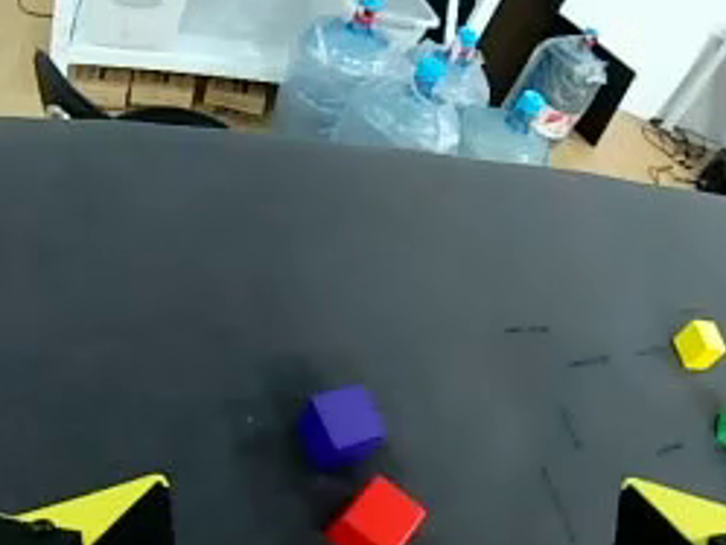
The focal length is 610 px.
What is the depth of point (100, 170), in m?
0.365
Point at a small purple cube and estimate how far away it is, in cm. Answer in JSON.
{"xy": [342, 426], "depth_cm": 28.4}
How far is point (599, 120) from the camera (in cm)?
227.2
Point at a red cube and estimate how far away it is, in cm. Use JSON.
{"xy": [374, 528], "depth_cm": 25.6}
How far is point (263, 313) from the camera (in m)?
0.346
